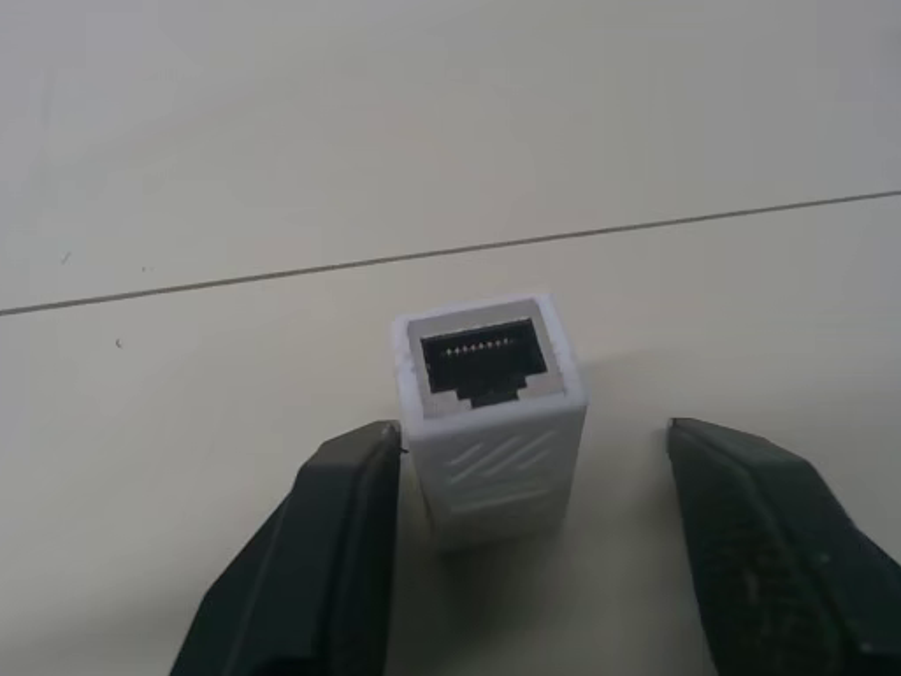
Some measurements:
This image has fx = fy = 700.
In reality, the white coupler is 21 mm wide.
